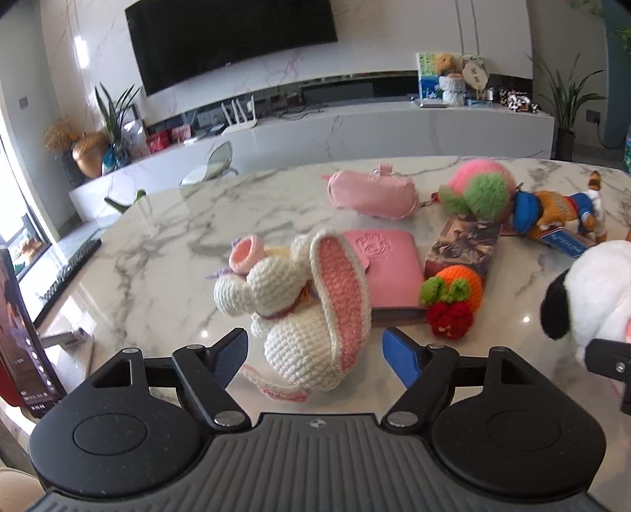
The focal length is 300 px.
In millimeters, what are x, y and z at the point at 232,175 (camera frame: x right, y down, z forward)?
(-446, -460, 1452)

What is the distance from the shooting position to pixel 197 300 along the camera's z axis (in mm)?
291

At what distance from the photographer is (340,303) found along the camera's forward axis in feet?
0.525

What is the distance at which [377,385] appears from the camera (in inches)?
7.21

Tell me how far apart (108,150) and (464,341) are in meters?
2.429

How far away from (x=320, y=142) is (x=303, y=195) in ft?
3.662

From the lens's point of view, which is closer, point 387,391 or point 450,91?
point 387,391

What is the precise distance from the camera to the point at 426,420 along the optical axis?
0.060 m

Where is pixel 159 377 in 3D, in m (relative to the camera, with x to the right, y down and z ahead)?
(-0.054, 0.039, 0.085)

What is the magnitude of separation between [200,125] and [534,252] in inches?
74.87

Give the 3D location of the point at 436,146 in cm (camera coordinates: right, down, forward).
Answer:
(61.1, -59.9, 134.8)

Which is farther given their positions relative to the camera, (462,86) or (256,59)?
(256,59)

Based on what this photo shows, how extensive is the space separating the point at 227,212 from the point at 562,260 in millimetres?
459

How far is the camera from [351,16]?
3.770 ft

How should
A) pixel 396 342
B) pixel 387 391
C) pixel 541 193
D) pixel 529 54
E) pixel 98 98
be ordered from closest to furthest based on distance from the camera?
pixel 396 342 < pixel 387 391 < pixel 541 193 < pixel 529 54 < pixel 98 98

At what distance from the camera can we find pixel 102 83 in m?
1.419

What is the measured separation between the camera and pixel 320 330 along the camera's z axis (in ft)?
0.543

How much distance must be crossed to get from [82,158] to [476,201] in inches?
99.70

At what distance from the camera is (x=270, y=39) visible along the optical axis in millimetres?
1197

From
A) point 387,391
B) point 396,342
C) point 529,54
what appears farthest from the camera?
point 529,54

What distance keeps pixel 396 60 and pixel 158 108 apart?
153.0 cm

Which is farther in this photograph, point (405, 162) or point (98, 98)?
point (98, 98)

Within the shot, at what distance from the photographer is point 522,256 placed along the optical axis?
25.5cm
